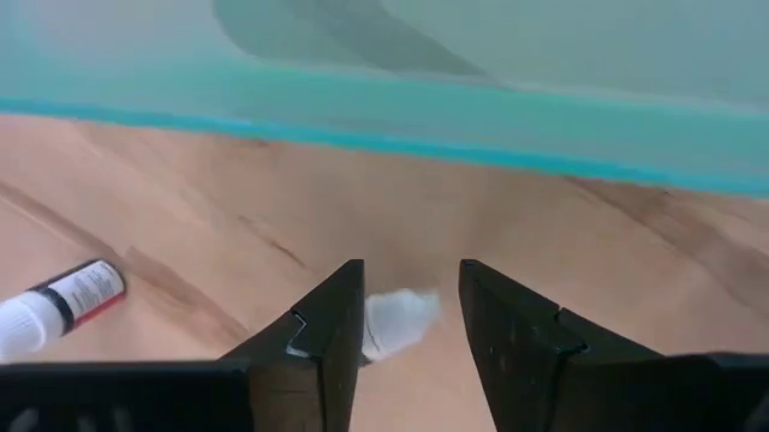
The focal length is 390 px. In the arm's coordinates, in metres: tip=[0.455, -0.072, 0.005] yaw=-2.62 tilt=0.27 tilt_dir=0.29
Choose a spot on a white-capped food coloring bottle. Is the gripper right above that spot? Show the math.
White-capped food coloring bottle: at (399, 317)
Spot straight below the gripper: (425, 267)
Offset right in the picture ≈ -0.007 m
Offset up in the picture ≈ -0.016 m
Picture right, in the arm's axes = (cos(yaw), sin(yaw)) = (cos(-2.62), sin(-2.62)) = (-0.867, -0.498)
Picture up, in the arm's axes = (-sin(yaw), cos(yaw)) = (0.498, -0.867)
Move = offset right · picture right + offset up · picture up = -0.007 · (-0.867, -0.498) + (-0.016) · (0.498, -0.867) = (-0.002, 0.017) m
New position = tip + move = (0.455, -0.072) + (-0.002, 0.017) = (0.453, -0.055) m
Distance to move = √((-0.002)² + 0.017²) = 0.017 m
Lined up (within 0.02 m)? 0.017 < 0.02, so yes
